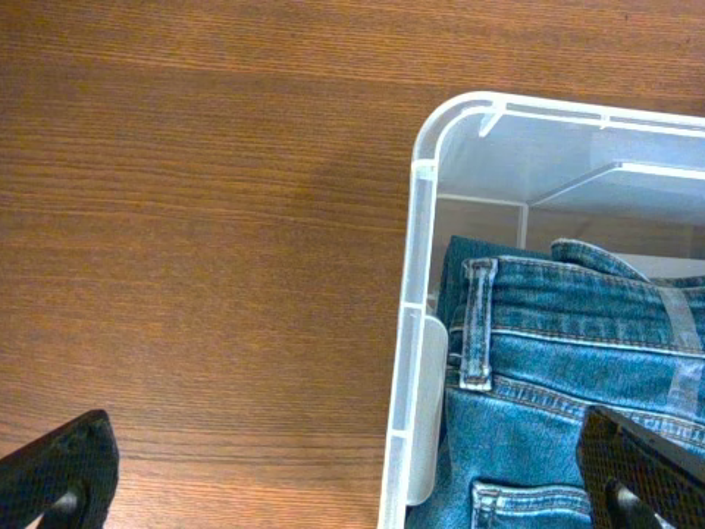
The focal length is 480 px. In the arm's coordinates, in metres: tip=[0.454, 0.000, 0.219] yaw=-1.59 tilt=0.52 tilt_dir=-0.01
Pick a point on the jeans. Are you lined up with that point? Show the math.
Jeans: at (688, 351)
Going straight down, the gripper lands at: (348, 337)
Offset right in the image ≈ 0.154 m
Offset up in the image ≈ 0.004 m
Image right, in the arm's axes = (cos(yaw), sin(yaw)) = (cos(-1.59), sin(-1.59)) = (-0.019, -1.000)
Image up, in the arm's axes = (-sin(yaw), cos(yaw)) = (1.000, -0.019)
Move = offset right × image right + offset up × image up = 0.154 × (-0.019, -1.000) + 0.004 × (1.000, -0.019) = (0.001, -0.154) m
Goal = tip + move = (0.454, 0.000) + (0.001, -0.154) = (0.455, -0.154) m
Distance to move = √(0.001² + (-0.154)²) = 0.154 m
Lined up (within 0.02 m)? 0.154 ≥ 0.02, so no
